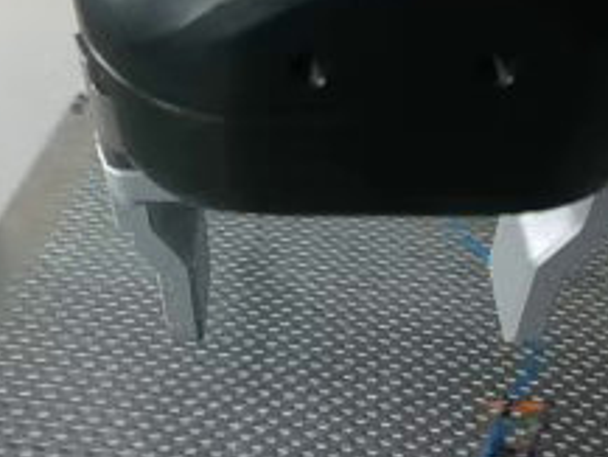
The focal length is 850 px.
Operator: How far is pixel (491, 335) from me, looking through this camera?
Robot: Around 78.3 cm.
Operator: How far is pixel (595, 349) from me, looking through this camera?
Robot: Around 77.6 cm.
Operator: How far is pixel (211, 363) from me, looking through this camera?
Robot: Around 72.5 cm.
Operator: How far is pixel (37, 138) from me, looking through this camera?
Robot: Around 168.3 cm.
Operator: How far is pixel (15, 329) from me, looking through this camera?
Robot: Around 73.7 cm.
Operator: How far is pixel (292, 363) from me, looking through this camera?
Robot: Around 73.2 cm.
